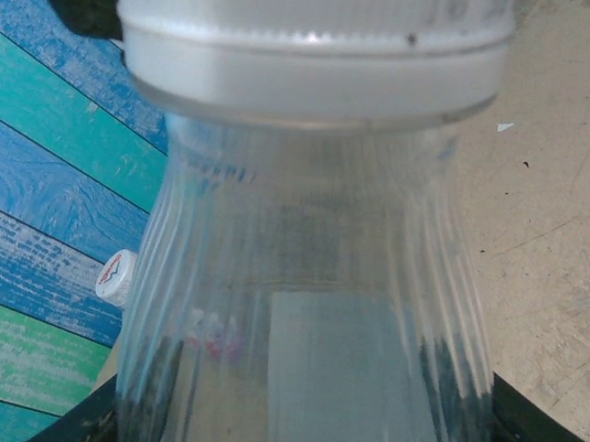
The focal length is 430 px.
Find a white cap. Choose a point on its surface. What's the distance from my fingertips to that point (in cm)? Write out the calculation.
Where the fingertips would meet: at (303, 359), depth ≈ 9.5 cm
White cap: at (114, 280), depth ≈ 24.5 cm
Forward = object depth - fingertip depth = 24.5 - 9.5 = 15.0 cm
Right of the fingertips ≈ -10.7 cm
Down from the fingertips ≈ 0.7 cm
Total distance = sqrt(forward^2 + right^2 + down^2) = sqrt(15.0^2 + (-10.7)^2 + 0.7^2) = 18.4 cm
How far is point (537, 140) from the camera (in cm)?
33.5
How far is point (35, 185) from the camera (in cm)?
54.0
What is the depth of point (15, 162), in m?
0.526
